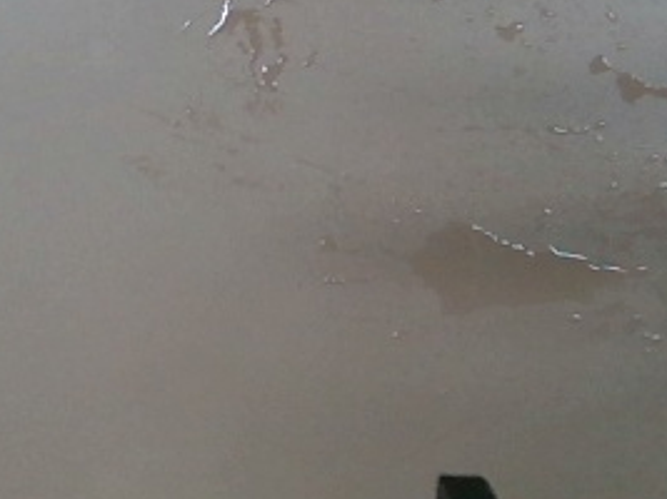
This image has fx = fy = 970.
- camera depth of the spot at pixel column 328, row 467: 65.6 cm
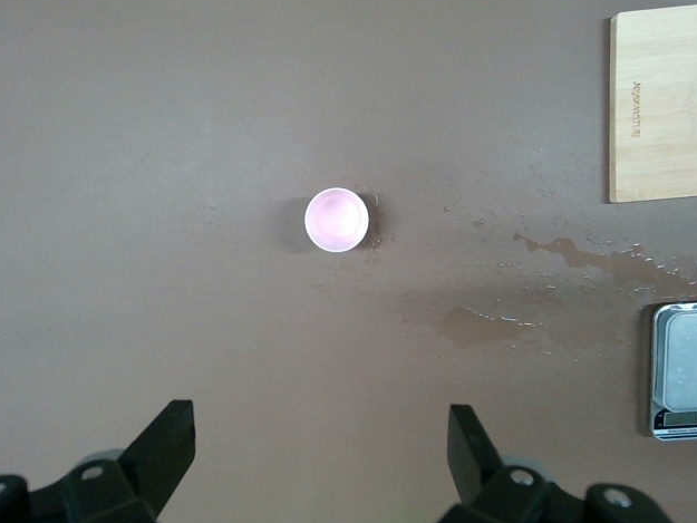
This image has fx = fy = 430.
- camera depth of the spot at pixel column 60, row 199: 59.9 cm
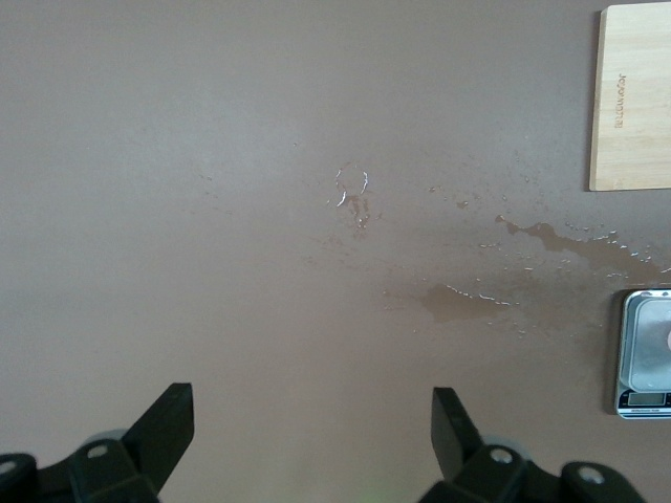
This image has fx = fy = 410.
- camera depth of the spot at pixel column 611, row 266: 59.8 cm
